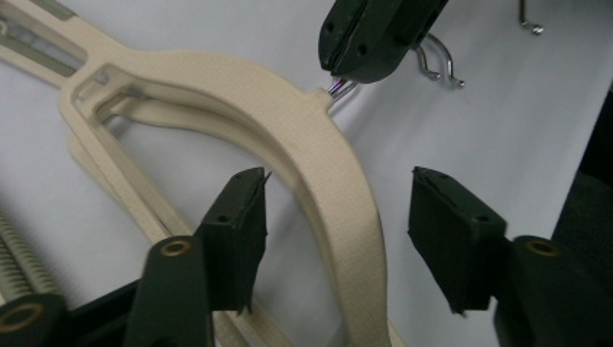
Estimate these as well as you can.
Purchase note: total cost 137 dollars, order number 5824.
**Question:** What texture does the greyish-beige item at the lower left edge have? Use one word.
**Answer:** Ridged

**Question:** 26 centimetres — is the metal hook near (450, 65) closer than that to the camera? (yes/no)
**Answer:** yes

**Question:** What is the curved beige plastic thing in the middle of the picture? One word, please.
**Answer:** Hanger

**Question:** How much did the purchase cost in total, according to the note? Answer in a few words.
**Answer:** 137 dollars

**Question:** how far away is the surface at (489, 39) from the camera in this shot
No need to be exact. Reply in plain English.
**Answer:** Seen from the camera, the surface at (489, 39) lies at a depth of 16 centimetres.

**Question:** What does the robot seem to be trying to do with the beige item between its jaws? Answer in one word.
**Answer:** Grasping

**Question:** Please give distance of the metal hook near (450, 65) from the surface at (201, 110). No need to be exact. Reply in plain English.
**Answer:** Straight-line distance, the metal hook near (450, 65) to the surface at (201, 110): 12 centimetres.

